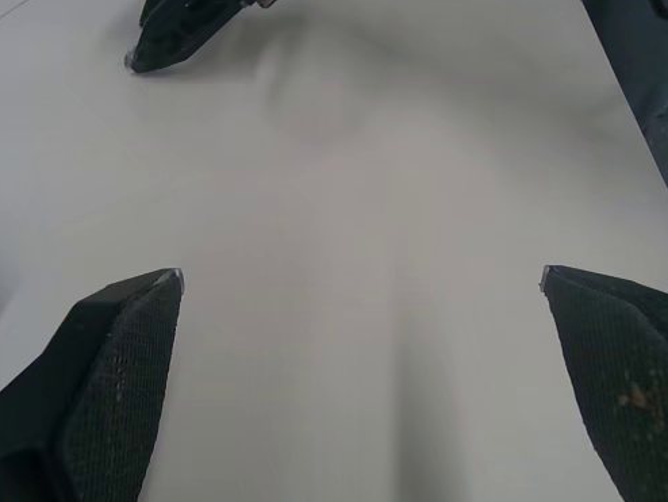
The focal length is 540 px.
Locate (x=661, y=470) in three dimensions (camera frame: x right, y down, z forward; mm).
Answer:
(42, 28, 69)

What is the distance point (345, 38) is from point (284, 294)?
0.215 m

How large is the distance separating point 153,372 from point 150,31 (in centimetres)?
24.1

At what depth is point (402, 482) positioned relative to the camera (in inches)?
6.11

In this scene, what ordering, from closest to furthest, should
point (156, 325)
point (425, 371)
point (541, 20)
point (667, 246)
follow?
point (156, 325) < point (425, 371) < point (667, 246) < point (541, 20)

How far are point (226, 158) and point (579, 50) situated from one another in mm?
275

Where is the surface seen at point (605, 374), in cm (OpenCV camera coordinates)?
(4.1, 1.9, 8.2)

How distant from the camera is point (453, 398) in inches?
6.89

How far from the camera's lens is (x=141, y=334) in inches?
3.17

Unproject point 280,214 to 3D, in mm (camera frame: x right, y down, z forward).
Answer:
(-23, -16, 228)

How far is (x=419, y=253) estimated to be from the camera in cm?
22.0

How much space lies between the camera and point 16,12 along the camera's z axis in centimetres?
32.9

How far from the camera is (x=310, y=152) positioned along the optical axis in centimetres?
26.1

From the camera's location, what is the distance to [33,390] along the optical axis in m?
0.062

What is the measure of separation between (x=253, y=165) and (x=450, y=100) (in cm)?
12.9

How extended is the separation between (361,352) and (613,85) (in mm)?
274

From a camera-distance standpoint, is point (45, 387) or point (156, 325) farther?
point (156, 325)

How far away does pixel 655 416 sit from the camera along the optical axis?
0.071 meters

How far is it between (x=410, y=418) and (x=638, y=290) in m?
0.102

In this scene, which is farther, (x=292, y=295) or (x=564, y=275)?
(x=292, y=295)

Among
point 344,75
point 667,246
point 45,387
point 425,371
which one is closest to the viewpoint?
point 45,387

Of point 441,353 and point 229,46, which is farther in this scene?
point 229,46

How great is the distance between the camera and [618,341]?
7.8cm
